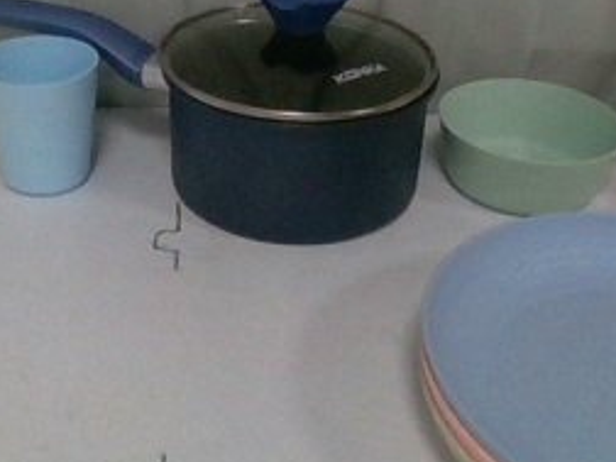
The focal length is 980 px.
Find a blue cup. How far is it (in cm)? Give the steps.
Position in the image: (37, 79)
Edge pixels: (35, 35), (35, 194)
Size in the image = 194 − 35 = 159 px
Actual size ≈ 10.4 cm
Distance from the camera = focal length × actual size ÷ size in the image = 980 × 10.4 ÷ 159 = 64.1 cm
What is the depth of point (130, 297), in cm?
53.3
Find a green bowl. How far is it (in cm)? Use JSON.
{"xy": [509, 165], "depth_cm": 59.3}
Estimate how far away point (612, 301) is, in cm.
51.4
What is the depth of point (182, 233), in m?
0.591
